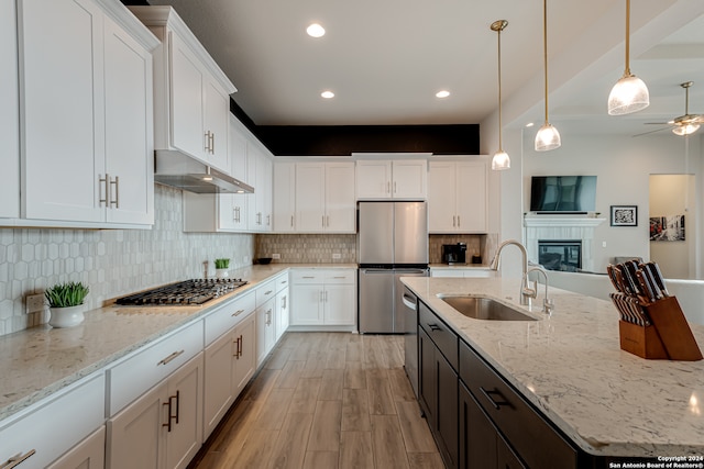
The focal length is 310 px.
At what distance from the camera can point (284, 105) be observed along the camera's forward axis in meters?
3.93

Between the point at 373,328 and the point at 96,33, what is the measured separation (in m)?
3.78

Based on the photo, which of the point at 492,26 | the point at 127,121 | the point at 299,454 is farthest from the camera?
the point at 492,26

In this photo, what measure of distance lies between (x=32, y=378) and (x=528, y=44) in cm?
365

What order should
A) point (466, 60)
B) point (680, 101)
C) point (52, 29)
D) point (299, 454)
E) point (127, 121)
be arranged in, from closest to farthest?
point (52, 29), point (127, 121), point (299, 454), point (466, 60), point (680, 101)

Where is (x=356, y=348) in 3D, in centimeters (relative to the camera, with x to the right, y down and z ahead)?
(6, 134, 362)

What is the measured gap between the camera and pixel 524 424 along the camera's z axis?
85 cm

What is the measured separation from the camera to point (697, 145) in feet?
18.0

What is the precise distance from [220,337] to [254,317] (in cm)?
71

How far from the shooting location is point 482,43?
104 inches

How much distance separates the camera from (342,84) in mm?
3342

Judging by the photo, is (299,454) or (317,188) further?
(317,188)

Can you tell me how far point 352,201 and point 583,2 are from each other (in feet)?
9.83

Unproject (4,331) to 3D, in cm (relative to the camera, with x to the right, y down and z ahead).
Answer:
(-144, 40, 128)

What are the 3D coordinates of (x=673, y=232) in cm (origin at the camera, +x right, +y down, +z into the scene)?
(608, -4, 582)

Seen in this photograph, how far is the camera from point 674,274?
587 cm

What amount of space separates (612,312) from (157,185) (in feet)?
9.82

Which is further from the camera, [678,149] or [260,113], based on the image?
[678,149]

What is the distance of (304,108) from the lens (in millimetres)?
3994

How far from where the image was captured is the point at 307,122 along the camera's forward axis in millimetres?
4508

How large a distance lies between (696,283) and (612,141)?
11.9 ft

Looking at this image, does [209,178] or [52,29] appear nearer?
[52,29]

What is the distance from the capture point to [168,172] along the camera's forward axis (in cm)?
197
